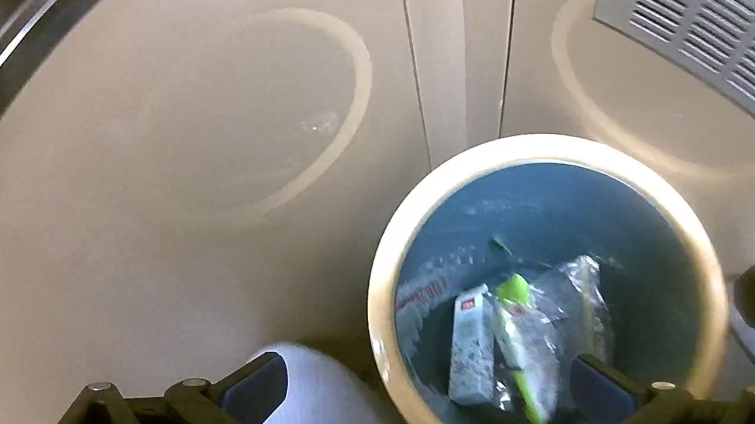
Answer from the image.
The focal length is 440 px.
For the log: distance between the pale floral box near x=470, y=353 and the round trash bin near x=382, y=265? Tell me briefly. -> Around 7.4 in.
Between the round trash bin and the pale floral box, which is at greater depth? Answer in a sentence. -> That's the pale floral box.
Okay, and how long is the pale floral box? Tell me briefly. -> 5.2 in or so.
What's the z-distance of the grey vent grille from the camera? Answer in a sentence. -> That's 7.4 in.
